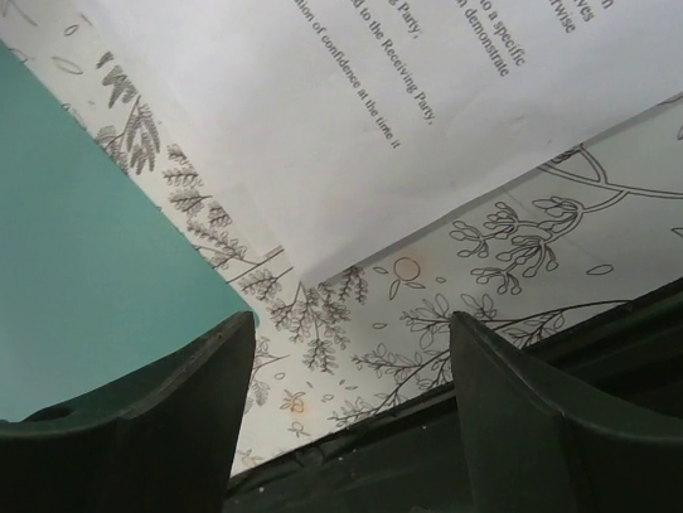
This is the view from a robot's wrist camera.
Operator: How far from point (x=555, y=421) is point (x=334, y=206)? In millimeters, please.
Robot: 105 millimeters
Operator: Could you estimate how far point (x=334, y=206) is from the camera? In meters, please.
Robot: 0.162 meters
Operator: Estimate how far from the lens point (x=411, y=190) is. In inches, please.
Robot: 5.8 inches
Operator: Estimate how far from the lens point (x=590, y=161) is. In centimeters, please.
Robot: 12.7 centimeters
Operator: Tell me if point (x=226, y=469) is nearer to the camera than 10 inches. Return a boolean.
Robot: true
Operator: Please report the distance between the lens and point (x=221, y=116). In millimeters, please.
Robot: 163 millimeters
